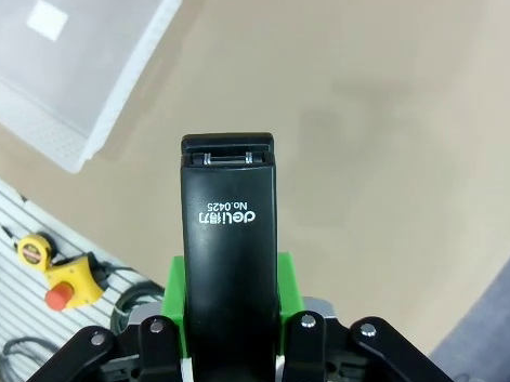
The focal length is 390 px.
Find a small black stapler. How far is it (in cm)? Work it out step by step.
Position in the image: (230, 260)
Endpoints: (185, 270), (277, 270)
Size in pixels = 277 - 185 = 92 px
Physical size ~ 2.6 cm
Depth = focal length * physical size / size in pixels = 390 * 2.6 / 92 = 11.0 cm
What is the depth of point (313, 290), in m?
0.454
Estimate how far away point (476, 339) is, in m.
1.415
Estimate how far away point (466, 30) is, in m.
0.362
